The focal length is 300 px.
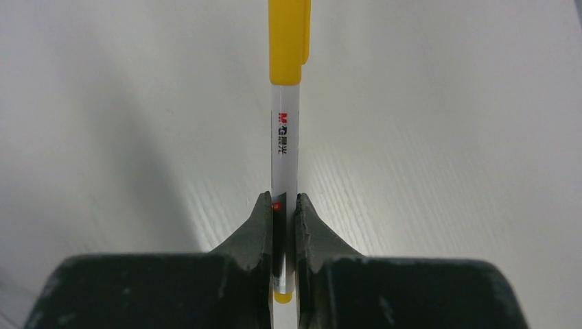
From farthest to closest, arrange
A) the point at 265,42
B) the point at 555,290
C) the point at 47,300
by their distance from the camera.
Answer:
the point at 555,290 > the point at 265,42 > the point at 47,300

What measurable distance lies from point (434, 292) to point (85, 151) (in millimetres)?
216

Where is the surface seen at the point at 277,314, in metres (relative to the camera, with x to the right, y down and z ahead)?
(-0.008, 0.103, 0.203)

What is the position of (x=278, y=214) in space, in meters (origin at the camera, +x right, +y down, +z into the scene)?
(-0.004, 0.018, 0.111)

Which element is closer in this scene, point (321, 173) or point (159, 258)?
point (159, 258)

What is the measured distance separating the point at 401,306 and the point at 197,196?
0.178 metres

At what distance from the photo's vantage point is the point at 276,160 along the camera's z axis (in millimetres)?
108

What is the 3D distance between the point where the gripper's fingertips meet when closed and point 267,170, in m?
0.046

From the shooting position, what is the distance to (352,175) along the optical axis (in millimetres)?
193

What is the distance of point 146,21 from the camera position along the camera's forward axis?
180 millimetres

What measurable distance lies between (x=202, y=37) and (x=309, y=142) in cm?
9.2

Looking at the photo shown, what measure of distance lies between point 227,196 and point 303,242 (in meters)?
0.117

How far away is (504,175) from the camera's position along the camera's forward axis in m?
0.195

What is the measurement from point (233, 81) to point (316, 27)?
61mm

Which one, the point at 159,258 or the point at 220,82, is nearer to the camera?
the point at 159,258

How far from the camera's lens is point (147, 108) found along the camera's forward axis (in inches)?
7.31

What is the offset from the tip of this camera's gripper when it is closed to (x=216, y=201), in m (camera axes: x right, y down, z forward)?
(-0.046, 0.007, 0.044)

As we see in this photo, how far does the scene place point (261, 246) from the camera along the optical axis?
81 millimetres

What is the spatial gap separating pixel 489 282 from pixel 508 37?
21.3cm

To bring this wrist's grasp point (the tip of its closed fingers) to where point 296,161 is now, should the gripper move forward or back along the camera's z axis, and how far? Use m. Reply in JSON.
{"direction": "back", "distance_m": 0.039}

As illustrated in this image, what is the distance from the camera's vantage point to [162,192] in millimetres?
192

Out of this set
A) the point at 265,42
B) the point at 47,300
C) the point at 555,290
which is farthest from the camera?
the point at 555,290

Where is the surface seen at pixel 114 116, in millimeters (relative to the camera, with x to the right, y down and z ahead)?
(-110, -31, 186)

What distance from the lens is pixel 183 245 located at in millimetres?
197

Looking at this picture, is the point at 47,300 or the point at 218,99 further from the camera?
the point at 218,99

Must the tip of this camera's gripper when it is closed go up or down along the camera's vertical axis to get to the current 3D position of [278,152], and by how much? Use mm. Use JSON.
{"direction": "up", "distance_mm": 21}

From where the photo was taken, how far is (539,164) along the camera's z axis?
195 millimetres
